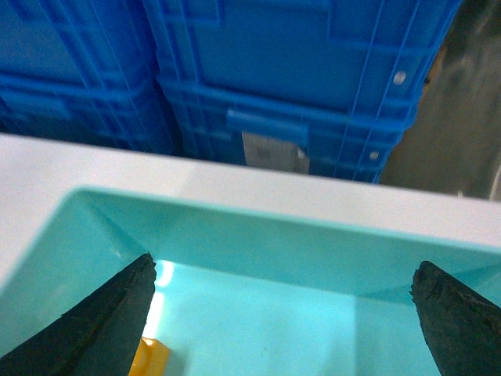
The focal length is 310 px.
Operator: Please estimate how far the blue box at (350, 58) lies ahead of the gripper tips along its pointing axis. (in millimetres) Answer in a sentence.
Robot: Along the tool axis, the blue box at (350, 58) sits beyond the tool tip by 247 mm.
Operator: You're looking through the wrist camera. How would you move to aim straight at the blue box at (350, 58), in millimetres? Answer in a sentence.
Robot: Relative to where the gripper currently aims, the blue box at (350, 58) lies 78 mm to the right and 35 mm up.
